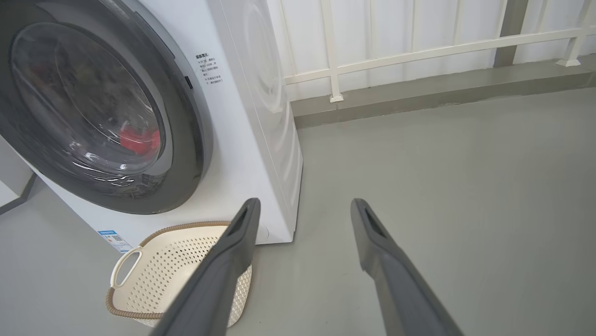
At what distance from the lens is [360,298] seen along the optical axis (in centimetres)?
46.2

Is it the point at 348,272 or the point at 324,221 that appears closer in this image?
the point at 348,272

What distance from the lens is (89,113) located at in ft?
1.659

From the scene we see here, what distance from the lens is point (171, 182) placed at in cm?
44.4

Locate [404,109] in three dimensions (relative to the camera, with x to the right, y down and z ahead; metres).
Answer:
(0.498, -0.266, 1.045)

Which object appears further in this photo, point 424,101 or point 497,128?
point 424,101

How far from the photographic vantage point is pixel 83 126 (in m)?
0.511

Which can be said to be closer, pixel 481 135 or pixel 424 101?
pixel 481 135

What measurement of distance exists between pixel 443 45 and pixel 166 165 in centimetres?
121.9

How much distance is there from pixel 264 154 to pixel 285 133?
0.207 meters

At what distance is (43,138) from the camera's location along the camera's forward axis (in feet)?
1.493

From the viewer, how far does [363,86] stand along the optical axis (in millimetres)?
1211

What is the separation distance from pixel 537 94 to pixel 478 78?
0.225 m

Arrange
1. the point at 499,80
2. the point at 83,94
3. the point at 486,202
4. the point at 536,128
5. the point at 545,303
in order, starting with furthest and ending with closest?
the point at 499,80 → the point at 536,128 → the point at 486,202 → the point at 83,94 → the point at 545,303

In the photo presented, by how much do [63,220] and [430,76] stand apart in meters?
1.884

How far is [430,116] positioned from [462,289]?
73.0 centimetres

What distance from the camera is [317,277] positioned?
1.704 feet

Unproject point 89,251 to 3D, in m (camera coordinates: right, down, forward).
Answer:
(-0.733, 0.299, 0.786)

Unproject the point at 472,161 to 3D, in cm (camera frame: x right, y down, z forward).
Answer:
(54.0, -1.8, 69.0)

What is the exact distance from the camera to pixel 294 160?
73.8 centimetres

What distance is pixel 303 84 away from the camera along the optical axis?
1.172 meters

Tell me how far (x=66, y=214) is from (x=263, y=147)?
3.900 ft

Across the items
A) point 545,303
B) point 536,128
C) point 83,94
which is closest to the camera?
point 545,303
